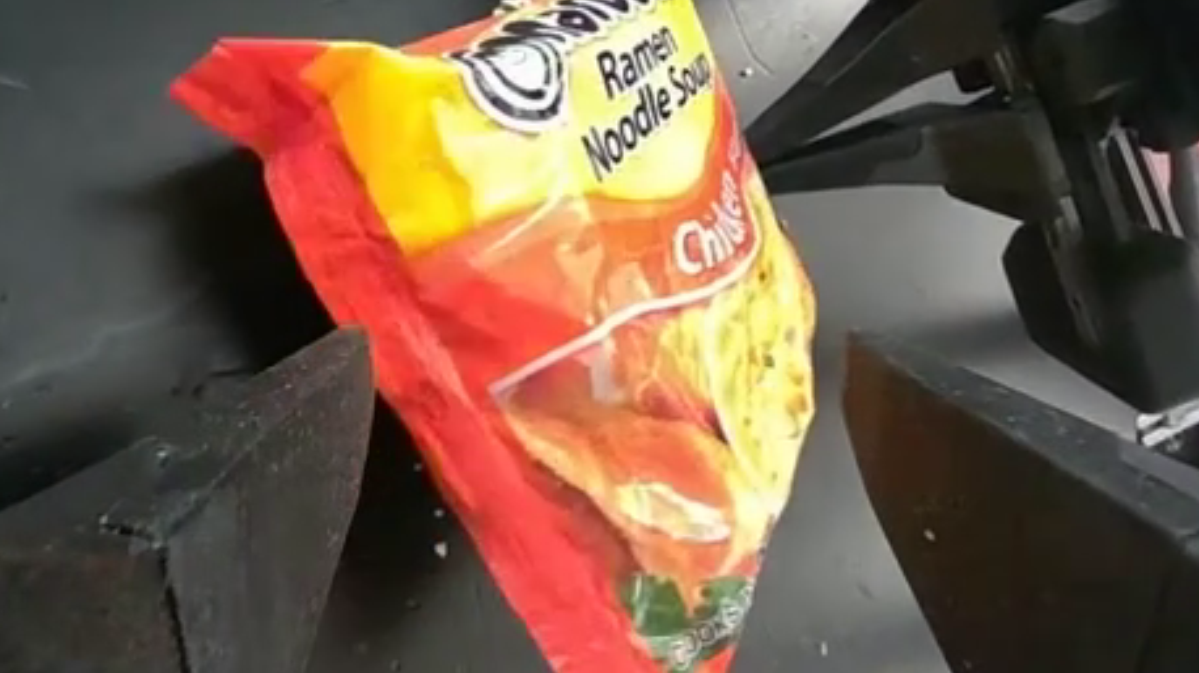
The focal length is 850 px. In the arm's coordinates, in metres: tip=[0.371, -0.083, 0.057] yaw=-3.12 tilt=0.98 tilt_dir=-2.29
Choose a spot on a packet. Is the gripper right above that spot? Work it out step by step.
Packet: pixel (522, 205)
Where the gripper would land: (501, 379)
Offset right in the image ≈ 0.000 m
Offset up in the image ≈ 0.026 m
Image right, in the arm's axes = (cos(yaw), sin(yaw)) = (cos(-3.12), sin(-3.12)) = (-1.000, -0.022)
Image up, in the arm's axes = (-sin(yaw), cos(yaw)) = (0.022, -1.000)
Move = offset right × image right + offset up × image up = 0.000 × (-1.000, -0.022) + 0.026 × (0.022, -1.000) = (0.001, -0.026) m
Goal = tip + move = (0.371, -0.083) + (0.001, -0.026) = (0.372, -0.109) m
Length of the move = √(0.001² + (-0.026)²) = 0.026 m
Lined up (within 0.02 m)? 0.026 ≥ 0.02, so no
